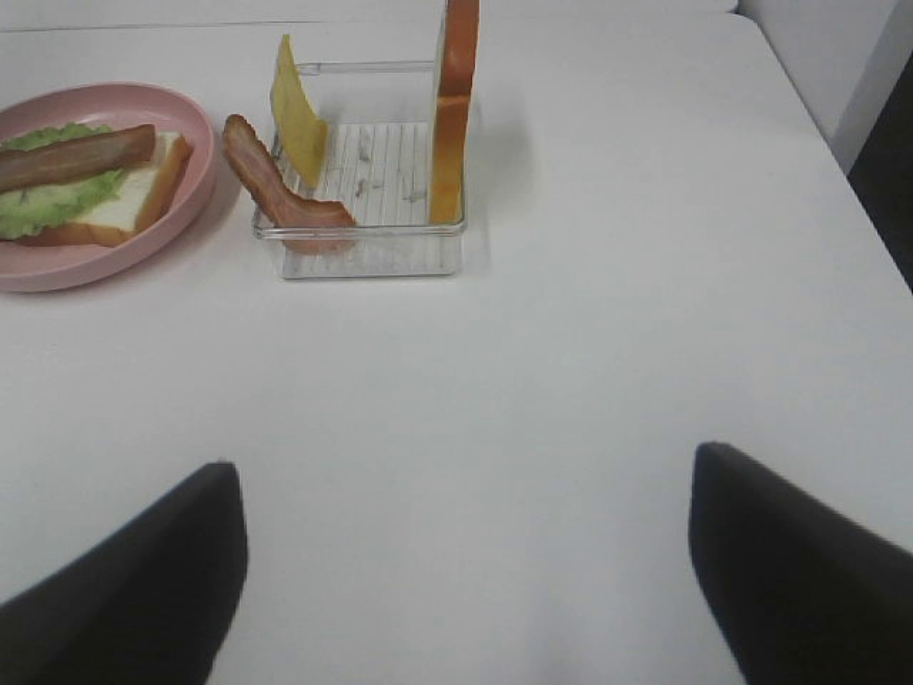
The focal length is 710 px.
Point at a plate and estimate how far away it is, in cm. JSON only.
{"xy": [30, 270], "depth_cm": 48.0}
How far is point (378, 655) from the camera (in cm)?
32.4
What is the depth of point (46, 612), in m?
0.075
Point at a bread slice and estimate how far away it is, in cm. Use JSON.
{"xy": [121, 217], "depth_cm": 48.2}
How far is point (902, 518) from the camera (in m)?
0.360
